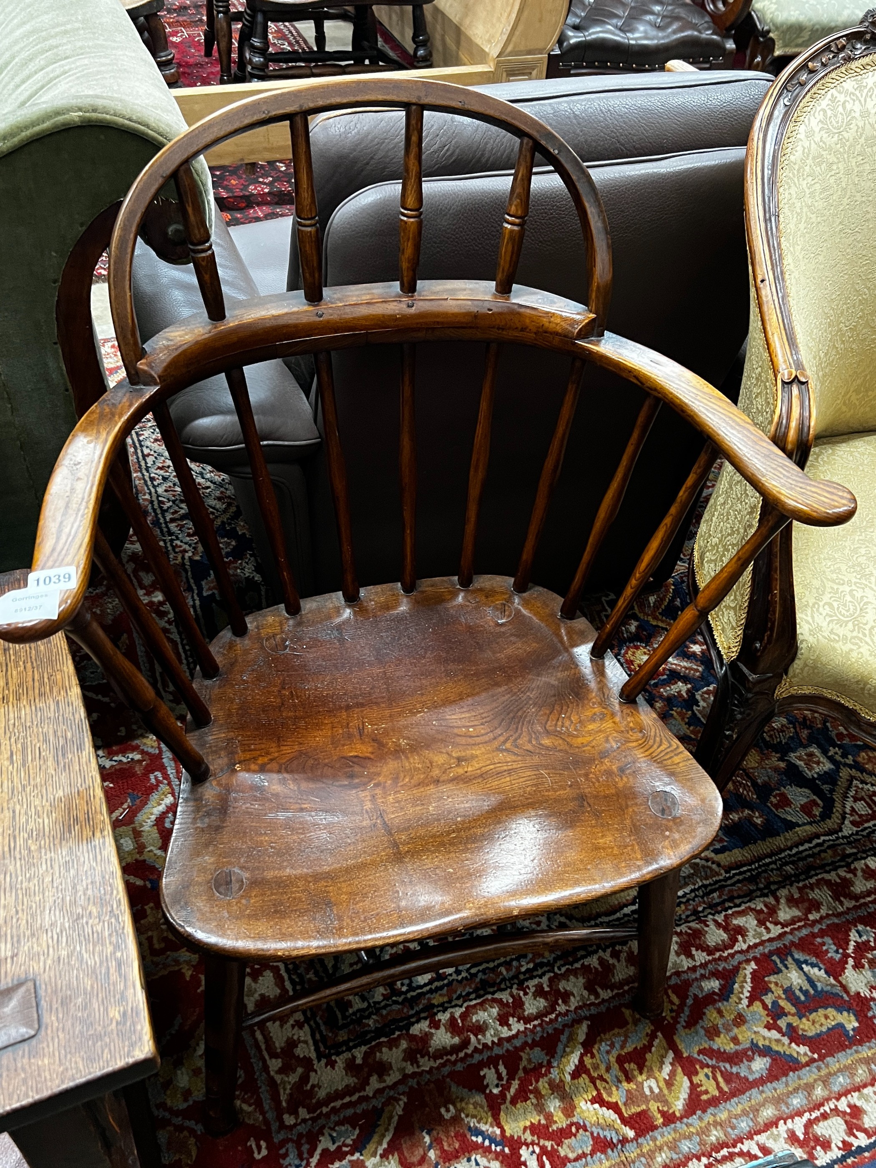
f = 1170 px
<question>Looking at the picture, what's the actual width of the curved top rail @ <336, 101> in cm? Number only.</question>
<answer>42.9</answer>
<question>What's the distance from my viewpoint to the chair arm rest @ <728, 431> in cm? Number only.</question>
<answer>114.0</answer>
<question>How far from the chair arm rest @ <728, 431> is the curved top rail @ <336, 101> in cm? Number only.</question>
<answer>49.2</answer>
